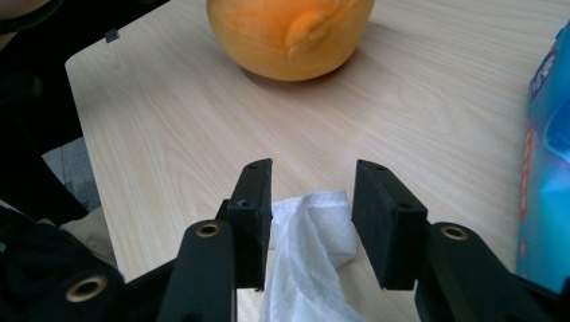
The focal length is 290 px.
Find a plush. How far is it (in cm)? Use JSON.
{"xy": [289, 38], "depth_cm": 20.7}
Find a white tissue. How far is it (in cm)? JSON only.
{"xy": [313, 231], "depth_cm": 15.1}
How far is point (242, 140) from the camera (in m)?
0.245
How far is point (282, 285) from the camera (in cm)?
14.4
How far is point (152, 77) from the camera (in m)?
0.359
